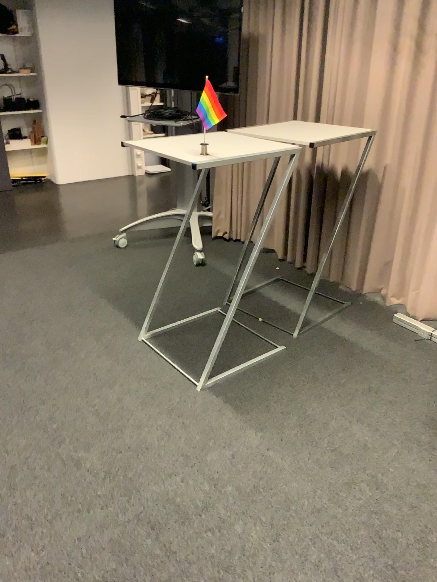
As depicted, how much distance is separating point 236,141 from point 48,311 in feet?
5.22

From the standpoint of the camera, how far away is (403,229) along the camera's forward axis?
9.53 feet

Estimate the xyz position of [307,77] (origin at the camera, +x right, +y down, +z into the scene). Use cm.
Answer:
(59, -137, 319)

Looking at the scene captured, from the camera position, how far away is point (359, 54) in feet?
9.32

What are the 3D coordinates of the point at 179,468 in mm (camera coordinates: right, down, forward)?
(-148, 720, 1900)

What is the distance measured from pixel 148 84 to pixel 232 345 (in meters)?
2.18

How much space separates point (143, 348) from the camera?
8.82 feet

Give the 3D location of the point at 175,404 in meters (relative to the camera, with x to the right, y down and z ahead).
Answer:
(-0.20, 0.56, 2.26)

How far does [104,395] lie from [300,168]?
6.57ft

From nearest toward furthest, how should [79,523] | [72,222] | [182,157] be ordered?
[79,523] → [182,157] → [72,222]

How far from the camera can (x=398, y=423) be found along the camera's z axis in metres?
2.15

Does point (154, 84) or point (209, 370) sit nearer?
point (209, 370)

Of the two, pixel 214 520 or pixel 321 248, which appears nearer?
pixel 214 520

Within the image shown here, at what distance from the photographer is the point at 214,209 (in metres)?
4.23

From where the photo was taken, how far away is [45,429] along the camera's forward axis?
2098 mm

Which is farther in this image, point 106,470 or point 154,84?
point 154,84

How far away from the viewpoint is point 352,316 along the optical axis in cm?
304

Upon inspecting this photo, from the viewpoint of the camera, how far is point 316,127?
9.00 ft

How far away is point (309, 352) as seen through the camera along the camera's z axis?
8.76 feet

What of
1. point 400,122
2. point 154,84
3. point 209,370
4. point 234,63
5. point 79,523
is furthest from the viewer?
point 154,84

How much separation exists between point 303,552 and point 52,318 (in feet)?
6.56

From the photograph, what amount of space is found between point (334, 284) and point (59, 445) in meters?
2.10

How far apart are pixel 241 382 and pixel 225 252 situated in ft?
5.94
